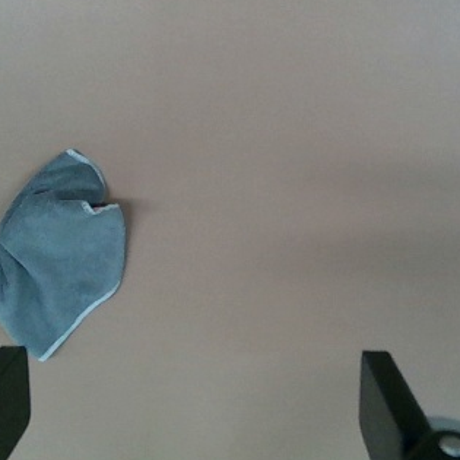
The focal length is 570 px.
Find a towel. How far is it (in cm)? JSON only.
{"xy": [60, 251], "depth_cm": 56.9}
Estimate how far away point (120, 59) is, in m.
0.558
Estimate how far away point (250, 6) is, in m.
0.552
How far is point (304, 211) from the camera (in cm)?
59.7
